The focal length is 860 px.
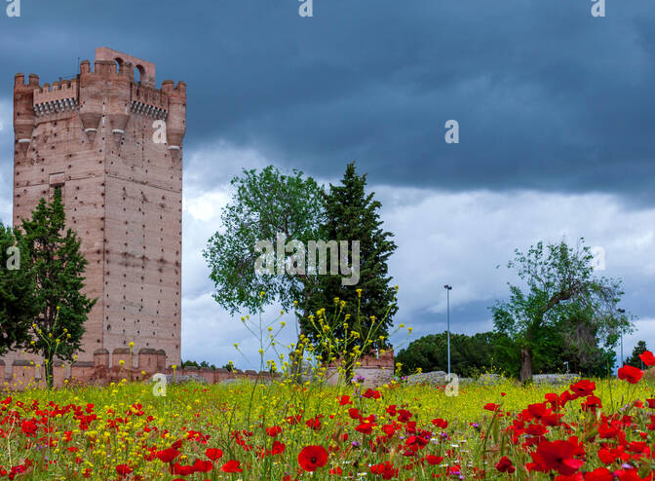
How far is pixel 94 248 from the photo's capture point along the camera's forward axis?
54.4 metres

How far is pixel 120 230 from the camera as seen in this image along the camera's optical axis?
183 ft

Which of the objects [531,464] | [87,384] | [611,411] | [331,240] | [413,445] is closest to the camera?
[531,464]

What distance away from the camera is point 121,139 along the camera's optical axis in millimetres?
56658

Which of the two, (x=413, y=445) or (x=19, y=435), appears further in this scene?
(x=19, y=435)

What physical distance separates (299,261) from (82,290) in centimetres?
1385

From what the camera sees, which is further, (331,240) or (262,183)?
(262,183)

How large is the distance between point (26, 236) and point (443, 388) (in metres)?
25.1

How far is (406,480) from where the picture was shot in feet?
18.1

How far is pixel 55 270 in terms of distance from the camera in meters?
39.8

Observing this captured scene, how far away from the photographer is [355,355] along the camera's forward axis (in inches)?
374

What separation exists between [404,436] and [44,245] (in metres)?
36.6

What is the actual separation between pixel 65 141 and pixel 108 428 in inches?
2046

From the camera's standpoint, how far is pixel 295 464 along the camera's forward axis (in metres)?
5.85

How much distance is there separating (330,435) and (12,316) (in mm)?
30876

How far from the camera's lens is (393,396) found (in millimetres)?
12662

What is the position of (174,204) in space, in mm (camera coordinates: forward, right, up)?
(59239, -10502, 2414)

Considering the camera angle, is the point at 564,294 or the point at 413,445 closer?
the point at 413,445

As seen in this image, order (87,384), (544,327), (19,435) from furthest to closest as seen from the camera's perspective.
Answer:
1. (544,327)
2. (87,384)
3. (19,435)

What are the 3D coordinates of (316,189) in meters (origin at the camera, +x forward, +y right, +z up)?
(56.91, -0.76, 3.32)

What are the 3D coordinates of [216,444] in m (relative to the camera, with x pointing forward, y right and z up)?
(7.52, -0.98, -1.82)

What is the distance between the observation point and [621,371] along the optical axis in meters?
4.36

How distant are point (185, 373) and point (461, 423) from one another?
113 feet
